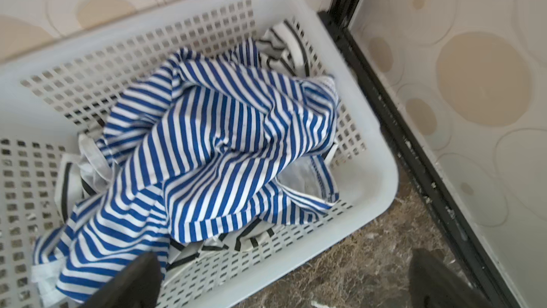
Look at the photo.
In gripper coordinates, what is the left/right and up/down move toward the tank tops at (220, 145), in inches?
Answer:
Left by 2.3 in; down by 1.4 in
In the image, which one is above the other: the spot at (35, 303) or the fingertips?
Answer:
The fingertips
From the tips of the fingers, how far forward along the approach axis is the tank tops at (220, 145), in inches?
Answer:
Roughly 5.3 in
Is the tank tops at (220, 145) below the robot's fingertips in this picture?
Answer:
No
